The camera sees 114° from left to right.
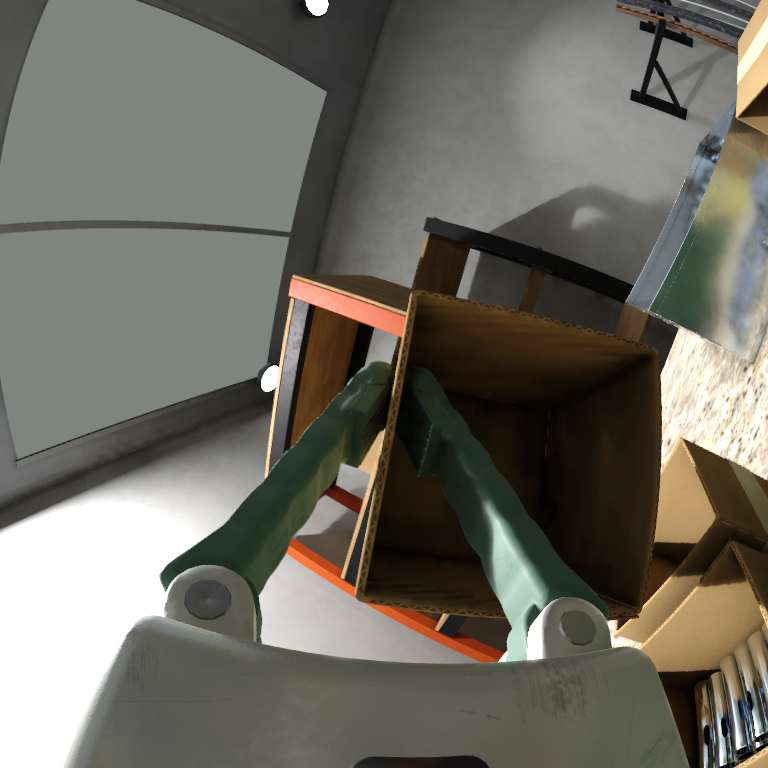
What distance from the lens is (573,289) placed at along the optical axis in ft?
7.736

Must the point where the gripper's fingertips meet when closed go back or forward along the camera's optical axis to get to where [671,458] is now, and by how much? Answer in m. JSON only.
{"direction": "forward", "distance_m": 0.071}

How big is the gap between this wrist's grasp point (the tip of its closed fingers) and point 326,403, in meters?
1.788

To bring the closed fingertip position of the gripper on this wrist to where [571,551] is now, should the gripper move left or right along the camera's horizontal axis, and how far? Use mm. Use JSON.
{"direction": "right", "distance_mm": 96}

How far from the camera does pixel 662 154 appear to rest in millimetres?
1803

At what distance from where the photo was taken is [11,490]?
136.2 cm

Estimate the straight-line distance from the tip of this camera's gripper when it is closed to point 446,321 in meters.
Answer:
0.042

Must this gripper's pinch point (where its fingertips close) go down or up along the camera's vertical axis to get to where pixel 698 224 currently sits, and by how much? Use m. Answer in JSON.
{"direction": "up", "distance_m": 0.181}

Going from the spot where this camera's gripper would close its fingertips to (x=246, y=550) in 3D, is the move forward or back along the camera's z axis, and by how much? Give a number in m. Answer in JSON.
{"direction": "back", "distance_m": 0.100}

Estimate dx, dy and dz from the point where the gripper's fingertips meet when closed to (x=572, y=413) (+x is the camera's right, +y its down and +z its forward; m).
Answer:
(0.110, 0.013, 0.040)

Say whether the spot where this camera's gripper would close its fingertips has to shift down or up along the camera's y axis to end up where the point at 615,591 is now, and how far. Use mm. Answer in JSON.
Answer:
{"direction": "down", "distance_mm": 84}

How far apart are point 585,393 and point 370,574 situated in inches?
6.06

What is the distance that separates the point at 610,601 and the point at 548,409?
0.146 meters

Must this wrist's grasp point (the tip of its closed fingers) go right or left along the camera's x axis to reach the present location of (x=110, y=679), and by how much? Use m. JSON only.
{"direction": "left", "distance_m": 0.044}

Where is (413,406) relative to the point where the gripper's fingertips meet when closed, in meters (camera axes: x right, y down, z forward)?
(0.007, 0.004, -0.024)

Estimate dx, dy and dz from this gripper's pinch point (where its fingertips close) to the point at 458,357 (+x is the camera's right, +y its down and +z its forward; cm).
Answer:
(3.3, -1.9, 1.7)

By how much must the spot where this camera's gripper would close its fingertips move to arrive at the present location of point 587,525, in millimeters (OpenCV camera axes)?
(99, 67, -7)

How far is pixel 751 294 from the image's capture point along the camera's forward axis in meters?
0.286

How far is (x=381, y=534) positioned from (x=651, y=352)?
181mm

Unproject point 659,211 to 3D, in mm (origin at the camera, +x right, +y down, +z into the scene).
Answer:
(1837, -1150, 1936)
